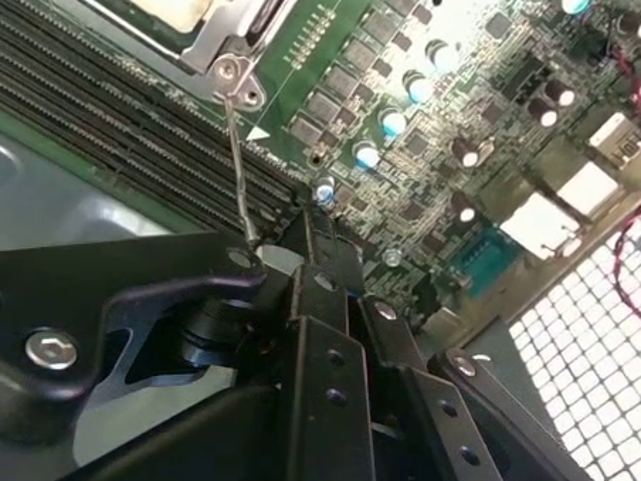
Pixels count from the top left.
| farther item, the spot at pixel (246, 375) vs the spot at pixel (312, 122) | The spot at pixel (312, 122). |
| farther item, the spot at pixel (146, 328) vs the thin metal locking lever at (241, 188) | The thin metal locking lever at (241, 188). |
| farther item, the spot at pixel (446, 100) vs the spot at pixel (206, 342) | The spot at pixel (446, 100). |
| sensor-to-spot at pixel (577, 247) distance | 0.20m. |
| measured depth of the spot at pixel (193, 3) | 0.18m. |
| true distance the thin metal locking lever at (241, 188) to the spot at pixel (193, 3) | 0.06m. |
